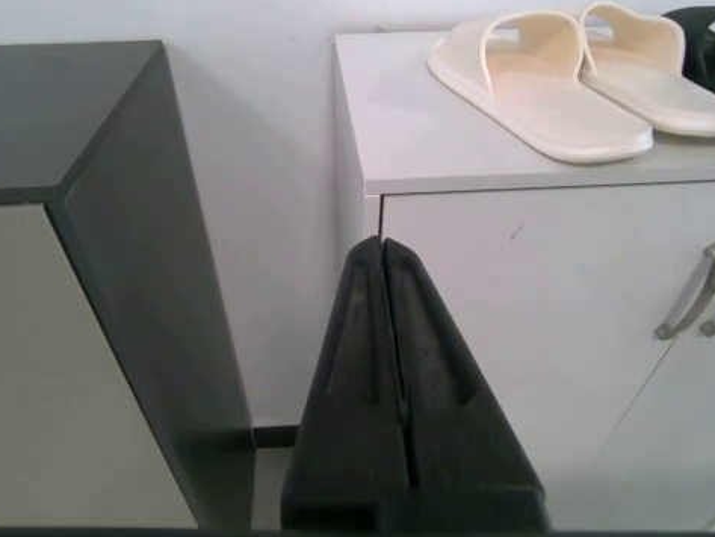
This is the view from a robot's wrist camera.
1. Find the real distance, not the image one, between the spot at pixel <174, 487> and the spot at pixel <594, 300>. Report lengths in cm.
distance from the spot at pixel <174, 487> to the spot at pixel <594, 300> is roughly 42.6 cm
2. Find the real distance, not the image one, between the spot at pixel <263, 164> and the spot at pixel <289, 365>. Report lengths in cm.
distance from the spot at pixel <263, 164> to the spot at pixel <289, 365> is roughly 38.0 cm
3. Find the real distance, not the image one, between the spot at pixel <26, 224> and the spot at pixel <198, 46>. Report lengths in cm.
distance from the spot at pixel <26, 224> to the spot at pixel <198, 46> is roughly 30.2 cm
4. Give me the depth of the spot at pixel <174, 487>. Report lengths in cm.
From the lens, the spot at pixel <174, 487> is about 48.3 cm away.
